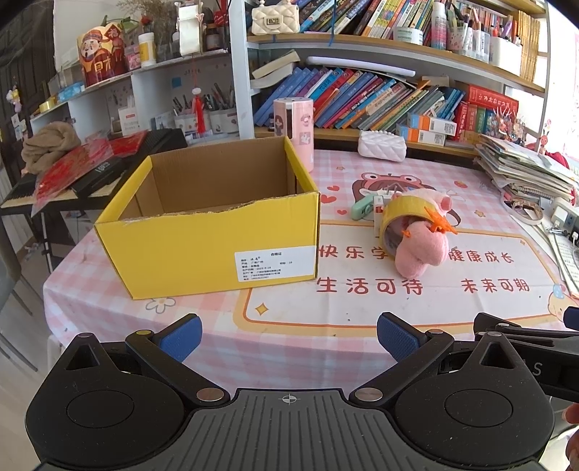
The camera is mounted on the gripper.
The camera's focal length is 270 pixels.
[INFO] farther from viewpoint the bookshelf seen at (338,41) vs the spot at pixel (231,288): bookshelf seen at (338,41)
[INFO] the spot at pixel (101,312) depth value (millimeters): 286
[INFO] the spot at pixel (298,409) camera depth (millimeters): 55
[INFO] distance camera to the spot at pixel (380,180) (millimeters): 545
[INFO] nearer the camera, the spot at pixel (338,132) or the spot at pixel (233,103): spot at pixel (338,132)
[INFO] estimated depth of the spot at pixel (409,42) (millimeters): 487
